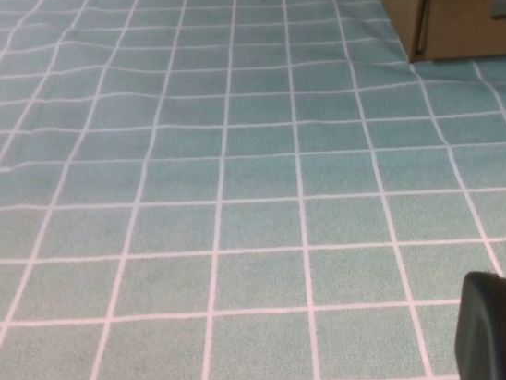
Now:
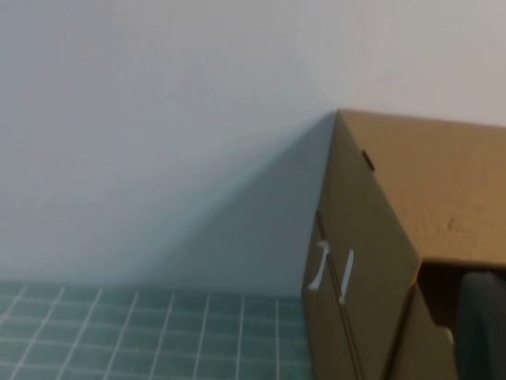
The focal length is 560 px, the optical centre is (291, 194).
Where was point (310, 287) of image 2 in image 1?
out of view
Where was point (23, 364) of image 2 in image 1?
out of view
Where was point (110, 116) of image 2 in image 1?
out of view
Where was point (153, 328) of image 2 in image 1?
out of view
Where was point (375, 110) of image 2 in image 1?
out of view
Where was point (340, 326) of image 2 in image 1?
out of view
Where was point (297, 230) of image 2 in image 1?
out of view
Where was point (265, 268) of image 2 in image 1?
out of view
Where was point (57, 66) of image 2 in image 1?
out of view
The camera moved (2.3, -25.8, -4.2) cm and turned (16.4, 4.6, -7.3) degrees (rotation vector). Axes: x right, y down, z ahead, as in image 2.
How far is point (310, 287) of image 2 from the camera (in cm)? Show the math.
In image 1: out of view, so can't triangulate
Estimated depth ~ 71.7 cm
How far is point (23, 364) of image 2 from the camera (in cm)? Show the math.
In image 1: out of view, so can't triangulate
Estimated depth ~ 63.5 cm
